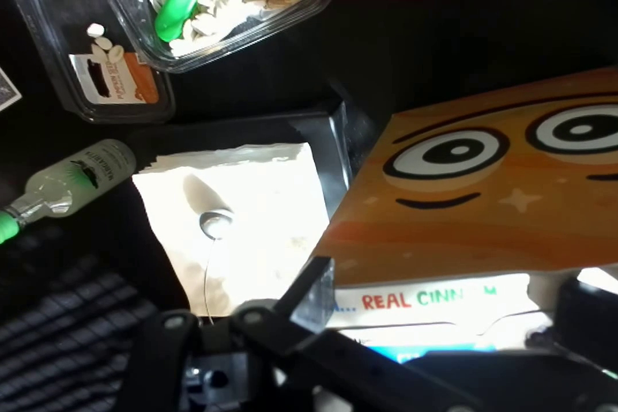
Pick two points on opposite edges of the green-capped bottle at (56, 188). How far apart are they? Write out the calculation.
Physical span ≈ 5.1 cm
Edge pixels: (46, 167), (69, 215)
Span in the image = sqrt((69 - 46)^2 + (215 - 167)^2) = 53 px
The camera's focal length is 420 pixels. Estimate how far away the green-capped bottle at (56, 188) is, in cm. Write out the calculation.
Depth = focal length * physical span / span in the image = 420 * 5.1 / 53 = 40.4 cm
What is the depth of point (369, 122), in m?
0.414
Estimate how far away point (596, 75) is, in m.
0.326
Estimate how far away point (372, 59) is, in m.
0.385
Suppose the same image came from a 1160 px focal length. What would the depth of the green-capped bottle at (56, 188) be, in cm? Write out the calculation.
Depth = focal length * physical span / span in the image = 1160 * 5.1 / 53 = 111.6 cm
